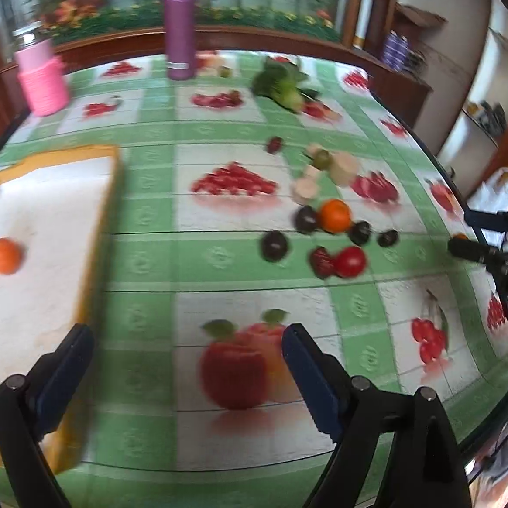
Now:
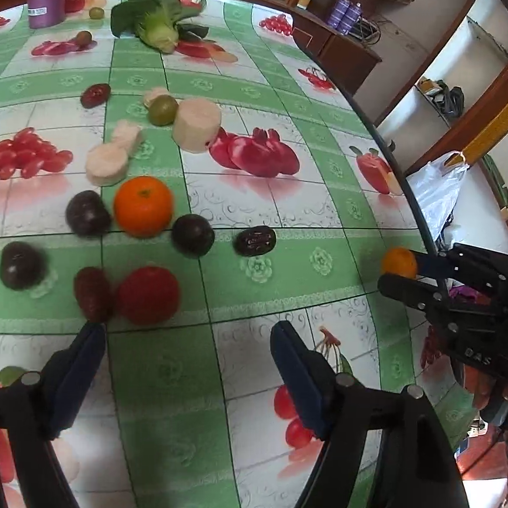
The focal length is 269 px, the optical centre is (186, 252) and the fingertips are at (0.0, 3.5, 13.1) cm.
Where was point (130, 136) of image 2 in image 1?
[316, 175]
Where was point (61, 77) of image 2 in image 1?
[237, 127]
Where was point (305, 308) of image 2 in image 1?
[417, 278]
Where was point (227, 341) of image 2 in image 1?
[384, 292]
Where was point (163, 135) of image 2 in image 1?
[324, 176]
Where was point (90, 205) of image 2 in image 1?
[309, 214]
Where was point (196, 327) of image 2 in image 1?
[368, 284]
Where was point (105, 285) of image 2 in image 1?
[329, 257]
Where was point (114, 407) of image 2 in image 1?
[338, 329]
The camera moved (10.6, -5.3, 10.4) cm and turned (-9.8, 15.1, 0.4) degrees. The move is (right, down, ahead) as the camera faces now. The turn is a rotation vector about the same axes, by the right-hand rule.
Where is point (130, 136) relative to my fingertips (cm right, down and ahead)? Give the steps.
In image 1: (316, 175)
Lens distortion: too large to triangulate
Estimated depth ≈ 16.3 cm
Right of the camera ≈ -3.7 cm
Down from the camera ≈ -7.7 cm
From the fingertips = (right, down, depth) − fingertips = (-3.7, -7.7, 16.3) − (0.0, 3.5, 13.1) = (-3.7, -11.2, 3.2) cm
Is that point where the fingertips would close? no
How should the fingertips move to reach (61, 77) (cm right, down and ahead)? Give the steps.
In image 1: (237, 127)
Lens distortion: too large to triangulate
Estimated depth ≈ 20.7 cm
Right of the camera ≈ -12.7 cm
Down from the camera ≈ -17.7 cm
From the fingertips = (right, down, depth) − fingertips = (-12.7, -17.7, 20.7) − (0.0, 3.5, 13.1) = (-12.7, -21.2, 7.6) cm
Is that point where the fingertips would close? no
